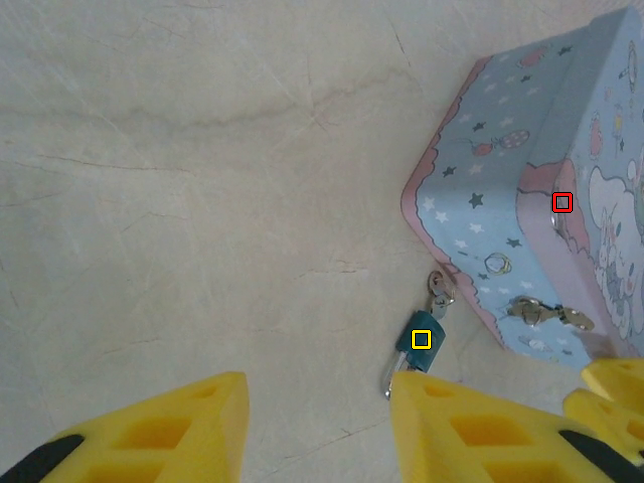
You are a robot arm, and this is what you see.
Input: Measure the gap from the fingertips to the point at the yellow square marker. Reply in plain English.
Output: From the fingertips, the distance to the point at the yellow square marker comes to 13 centimeters.
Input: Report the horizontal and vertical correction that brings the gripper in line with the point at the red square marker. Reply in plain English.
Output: The lateral and vertical move bringing the gripper in line with the point at the red square marker is 9 centimeters right and 2 centimeters up.
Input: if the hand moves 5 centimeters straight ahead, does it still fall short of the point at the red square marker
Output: Yes
